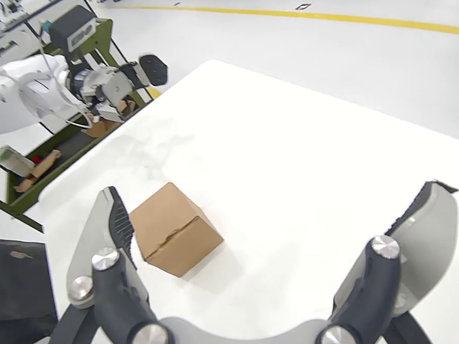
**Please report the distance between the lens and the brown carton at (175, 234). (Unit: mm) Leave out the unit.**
303

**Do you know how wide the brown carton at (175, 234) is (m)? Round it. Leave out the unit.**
0.09

